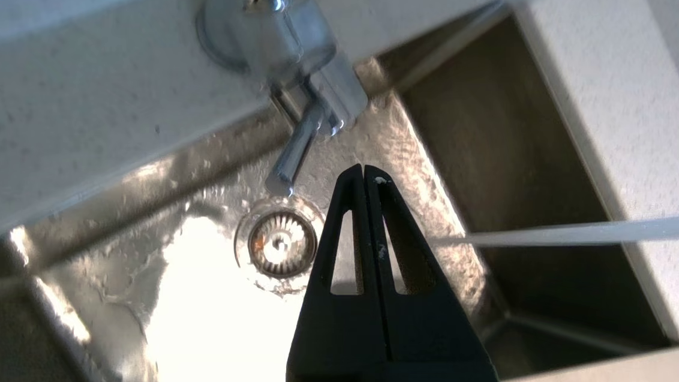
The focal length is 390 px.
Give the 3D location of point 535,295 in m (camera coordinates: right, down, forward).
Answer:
(0.261, 0.138, 0.515)

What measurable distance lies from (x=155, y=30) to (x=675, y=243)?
0.516 metres

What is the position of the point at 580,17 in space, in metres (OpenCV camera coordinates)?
(0.237, -0.170, 0.381)

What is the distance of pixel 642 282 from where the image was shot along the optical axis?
0.391 metres

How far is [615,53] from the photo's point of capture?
0.391 meters

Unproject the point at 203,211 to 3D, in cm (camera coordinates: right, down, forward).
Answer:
(-15.4, 2.3, 44.2)

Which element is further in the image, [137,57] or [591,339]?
[591,339]

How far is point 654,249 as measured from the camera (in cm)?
39.0

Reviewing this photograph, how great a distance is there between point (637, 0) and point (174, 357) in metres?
0.622

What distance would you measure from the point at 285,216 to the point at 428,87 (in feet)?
0.786

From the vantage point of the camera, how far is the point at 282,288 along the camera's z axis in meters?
0.469

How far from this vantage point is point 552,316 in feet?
1.664

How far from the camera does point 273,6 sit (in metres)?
0.182

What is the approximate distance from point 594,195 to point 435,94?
207mm

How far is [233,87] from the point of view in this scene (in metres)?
0.251

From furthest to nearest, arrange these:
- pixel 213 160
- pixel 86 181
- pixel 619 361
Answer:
pixel 213 160, pixel 619 361, pixel 86 181

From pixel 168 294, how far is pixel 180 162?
0.145m

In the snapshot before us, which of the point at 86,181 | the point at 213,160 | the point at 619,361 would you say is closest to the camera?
the point at 86,181

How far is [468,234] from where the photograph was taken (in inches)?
21.76

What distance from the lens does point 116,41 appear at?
0.230m

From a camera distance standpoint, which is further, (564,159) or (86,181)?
(564,159)

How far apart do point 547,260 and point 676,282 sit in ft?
0.385

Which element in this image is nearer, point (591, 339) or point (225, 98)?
point (225, 98)
